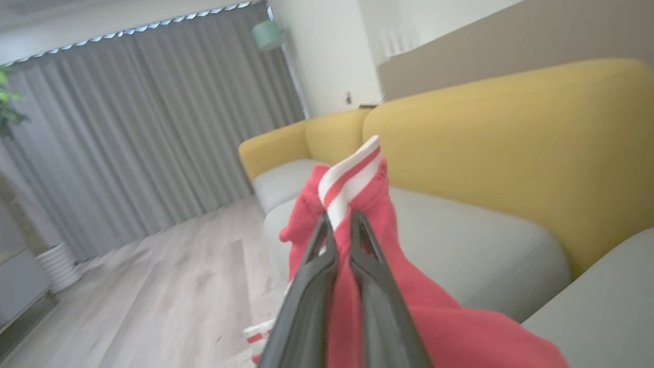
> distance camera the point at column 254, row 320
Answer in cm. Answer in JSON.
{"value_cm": 120.3}
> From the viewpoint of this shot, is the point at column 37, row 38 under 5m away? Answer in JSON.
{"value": true}
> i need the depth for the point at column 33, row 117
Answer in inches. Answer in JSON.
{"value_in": 106.4}
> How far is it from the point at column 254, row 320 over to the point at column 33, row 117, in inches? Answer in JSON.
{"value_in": 125.4}
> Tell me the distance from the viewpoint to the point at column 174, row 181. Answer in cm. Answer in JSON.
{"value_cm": 318.6}
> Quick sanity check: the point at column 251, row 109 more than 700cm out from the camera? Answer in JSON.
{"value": false}
